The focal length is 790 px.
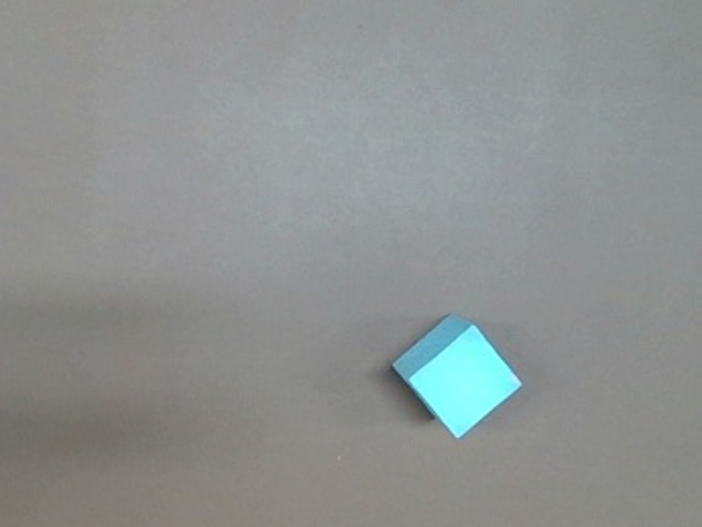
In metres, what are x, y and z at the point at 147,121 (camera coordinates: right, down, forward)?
(-0.152, -0.106, 0.581)

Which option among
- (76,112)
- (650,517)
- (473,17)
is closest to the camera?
(76,112)

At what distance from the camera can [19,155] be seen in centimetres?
56.6

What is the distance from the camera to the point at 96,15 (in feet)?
1.868

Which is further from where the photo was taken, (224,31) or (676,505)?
(676,505)

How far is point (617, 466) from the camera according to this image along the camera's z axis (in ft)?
2.164

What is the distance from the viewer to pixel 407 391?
0.627 metres

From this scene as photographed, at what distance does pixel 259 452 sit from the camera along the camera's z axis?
611 mm

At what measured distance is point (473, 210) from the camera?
0.626 m

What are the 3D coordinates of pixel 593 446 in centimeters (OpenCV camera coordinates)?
(19.2, 14.8, 65.5)

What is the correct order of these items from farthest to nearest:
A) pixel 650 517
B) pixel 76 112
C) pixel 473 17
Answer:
pixel 650 517 > pixel 473 17 > pixel 76 112

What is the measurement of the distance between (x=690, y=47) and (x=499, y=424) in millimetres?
318

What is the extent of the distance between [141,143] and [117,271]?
98 mm

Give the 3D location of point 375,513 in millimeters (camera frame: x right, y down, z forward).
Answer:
(19, 202, 630)

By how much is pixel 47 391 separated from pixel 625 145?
48.2 centimetres

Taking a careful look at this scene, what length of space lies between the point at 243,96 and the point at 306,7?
7.9 centimetres

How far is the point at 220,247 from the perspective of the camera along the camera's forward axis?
596mm

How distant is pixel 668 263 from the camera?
654 mm

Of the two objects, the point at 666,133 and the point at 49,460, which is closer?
the point at 49,460

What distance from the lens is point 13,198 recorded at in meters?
0.567

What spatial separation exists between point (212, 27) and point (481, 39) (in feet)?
0.654

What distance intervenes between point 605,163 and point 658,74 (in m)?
0.076

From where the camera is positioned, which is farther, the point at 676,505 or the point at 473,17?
the point at 676,505
